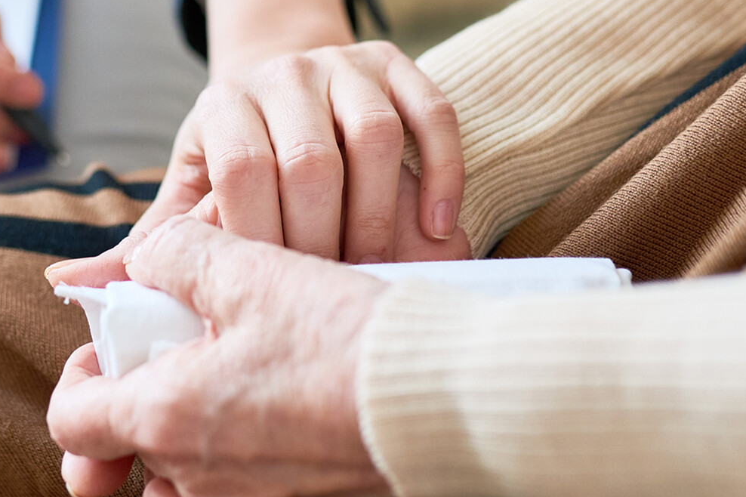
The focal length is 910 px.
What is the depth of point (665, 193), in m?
0.342
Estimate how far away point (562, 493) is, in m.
0.267
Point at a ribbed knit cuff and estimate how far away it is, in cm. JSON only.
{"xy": [417, 397], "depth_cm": 26.8}
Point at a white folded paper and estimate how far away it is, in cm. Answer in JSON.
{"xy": [172, 322], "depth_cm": 31.1}
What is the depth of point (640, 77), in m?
0.402
